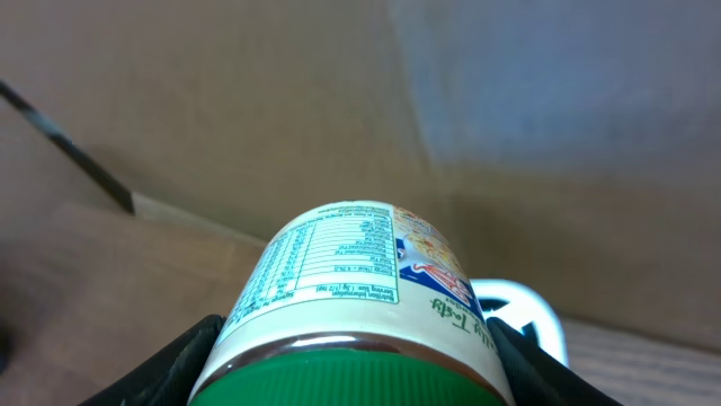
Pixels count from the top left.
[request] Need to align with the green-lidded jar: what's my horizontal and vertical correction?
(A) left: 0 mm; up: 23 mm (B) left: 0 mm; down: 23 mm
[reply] (A)
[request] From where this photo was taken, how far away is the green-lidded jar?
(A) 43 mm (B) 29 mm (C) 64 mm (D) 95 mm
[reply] (C)
